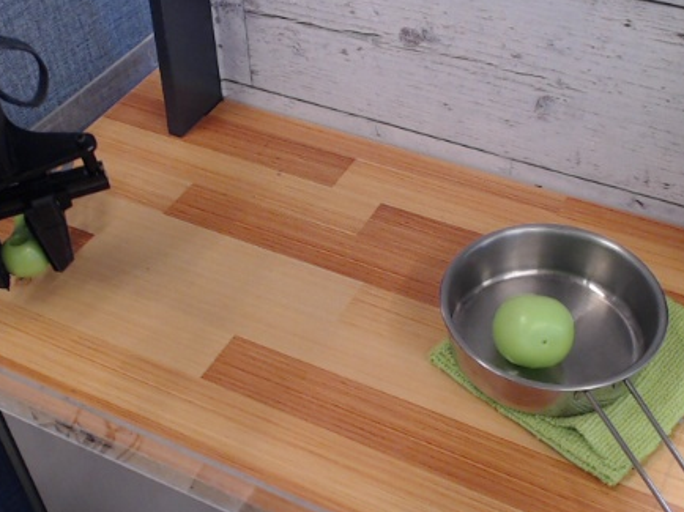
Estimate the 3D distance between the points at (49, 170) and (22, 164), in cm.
1.5
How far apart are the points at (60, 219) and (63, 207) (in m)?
0.006
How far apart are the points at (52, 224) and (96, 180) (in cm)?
2.9
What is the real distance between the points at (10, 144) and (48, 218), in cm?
3.7
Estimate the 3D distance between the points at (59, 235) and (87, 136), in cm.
5.1
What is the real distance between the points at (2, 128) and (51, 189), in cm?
3.4
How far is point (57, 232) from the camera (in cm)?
45.6
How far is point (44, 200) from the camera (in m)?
0.440
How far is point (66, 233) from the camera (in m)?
0.459
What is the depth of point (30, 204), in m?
0.442
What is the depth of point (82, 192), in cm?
45.5
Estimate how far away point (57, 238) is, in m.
0.459
